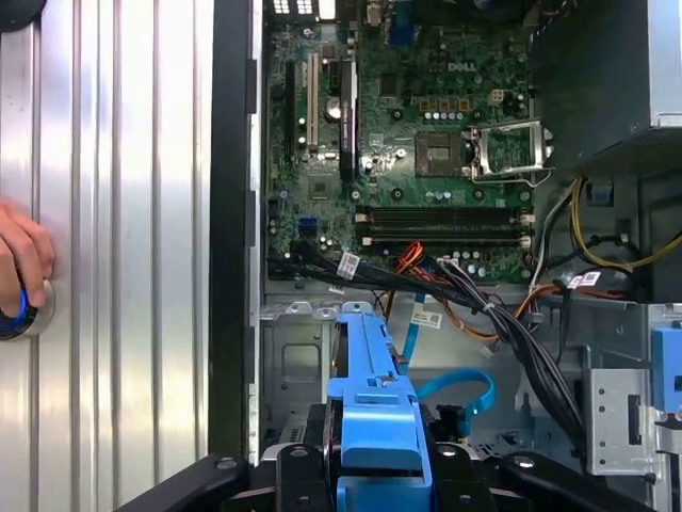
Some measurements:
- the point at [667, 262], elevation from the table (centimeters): 3.5
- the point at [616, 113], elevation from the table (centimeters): 12.2
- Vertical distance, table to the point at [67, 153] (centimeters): 0.0
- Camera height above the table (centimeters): 40.5
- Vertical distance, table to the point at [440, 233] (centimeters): 2.3
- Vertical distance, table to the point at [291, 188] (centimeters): 1.6
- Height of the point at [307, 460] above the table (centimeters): 29.6
